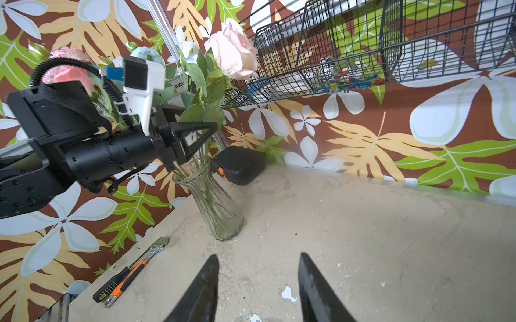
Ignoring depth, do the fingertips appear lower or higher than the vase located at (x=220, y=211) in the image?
lower
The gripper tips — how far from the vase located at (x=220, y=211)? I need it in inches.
14.9
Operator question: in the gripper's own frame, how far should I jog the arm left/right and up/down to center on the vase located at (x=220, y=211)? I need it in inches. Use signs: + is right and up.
(-3.7, -8.8)
